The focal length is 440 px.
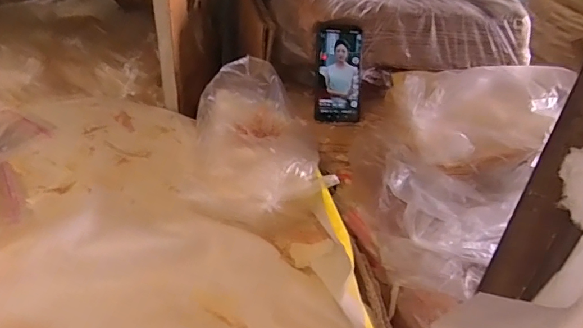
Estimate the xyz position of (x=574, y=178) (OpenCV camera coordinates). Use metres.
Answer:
(0.118, 0.006, 0.185)

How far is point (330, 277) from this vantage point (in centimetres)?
50.7

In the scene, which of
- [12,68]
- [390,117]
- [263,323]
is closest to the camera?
[263,323]

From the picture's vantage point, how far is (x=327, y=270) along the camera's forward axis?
512 millimetres

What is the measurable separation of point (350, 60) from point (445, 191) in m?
0.286

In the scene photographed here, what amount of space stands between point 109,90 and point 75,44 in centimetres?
12.1

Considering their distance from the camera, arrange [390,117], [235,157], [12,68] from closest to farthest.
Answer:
[235,157] < [390,117] < [12,68]

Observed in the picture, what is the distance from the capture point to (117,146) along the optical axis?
69.4 centimetres

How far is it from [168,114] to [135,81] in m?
0.115

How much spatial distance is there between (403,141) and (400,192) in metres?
0.103

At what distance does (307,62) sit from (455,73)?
0.245 m

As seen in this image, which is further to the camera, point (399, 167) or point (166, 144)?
point (166, 144)

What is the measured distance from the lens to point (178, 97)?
787 millimetres

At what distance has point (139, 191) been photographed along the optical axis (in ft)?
1.976

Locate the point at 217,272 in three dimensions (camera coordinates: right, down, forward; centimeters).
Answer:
(-8.4, 12.4, 50.5)

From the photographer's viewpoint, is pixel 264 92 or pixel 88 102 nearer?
pixel 264 92

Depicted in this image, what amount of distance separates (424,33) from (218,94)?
14.40 inches

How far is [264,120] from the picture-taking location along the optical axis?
69.0 centimetres

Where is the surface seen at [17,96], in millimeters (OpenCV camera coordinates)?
(-494, -122, 803)

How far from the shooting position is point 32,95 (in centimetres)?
81.3

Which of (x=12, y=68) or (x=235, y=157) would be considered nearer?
(x=235, y=157)

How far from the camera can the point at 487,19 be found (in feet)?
2.585

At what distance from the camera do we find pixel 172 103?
788 mm
